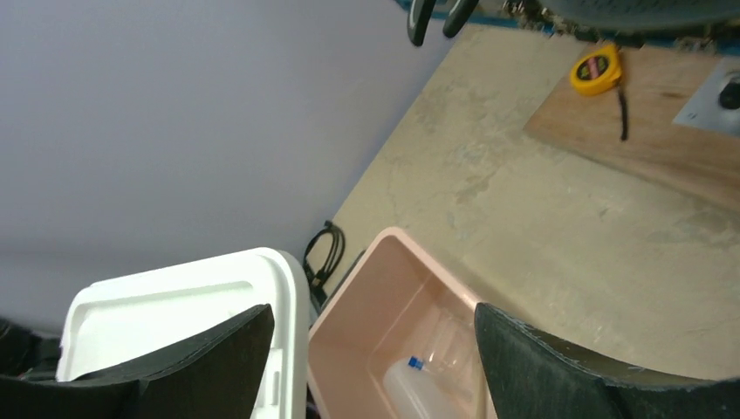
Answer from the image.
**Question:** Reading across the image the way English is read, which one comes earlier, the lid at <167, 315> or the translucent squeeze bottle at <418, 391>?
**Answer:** The lid.

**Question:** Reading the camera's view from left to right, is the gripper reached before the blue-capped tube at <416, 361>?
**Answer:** Yes.

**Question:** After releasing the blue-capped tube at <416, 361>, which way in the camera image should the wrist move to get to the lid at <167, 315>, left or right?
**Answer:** Left.

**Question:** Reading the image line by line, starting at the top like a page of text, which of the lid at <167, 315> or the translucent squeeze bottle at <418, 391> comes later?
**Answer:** The translucent squeeze bottle.

